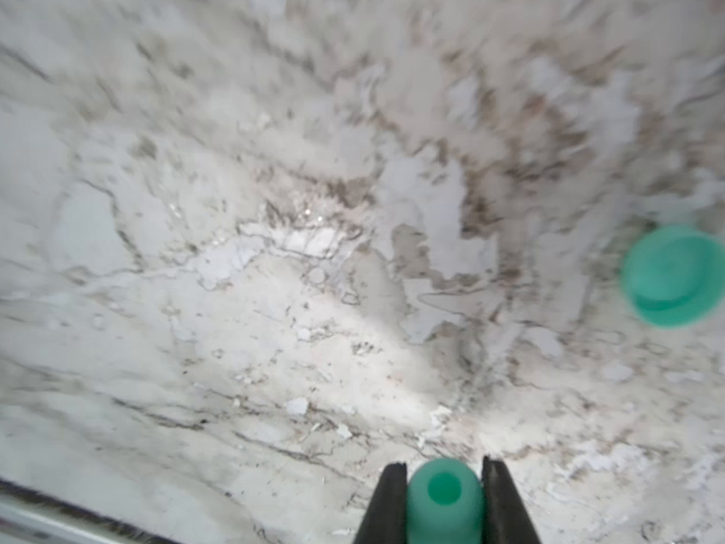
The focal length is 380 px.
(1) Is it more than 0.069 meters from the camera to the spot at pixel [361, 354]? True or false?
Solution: True
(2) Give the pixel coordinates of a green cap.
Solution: [678, 275]
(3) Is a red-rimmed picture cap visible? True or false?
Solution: False
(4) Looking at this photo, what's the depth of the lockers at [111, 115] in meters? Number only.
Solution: Can't see any lockers
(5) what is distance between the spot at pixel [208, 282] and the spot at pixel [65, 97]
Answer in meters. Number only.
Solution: 0.051
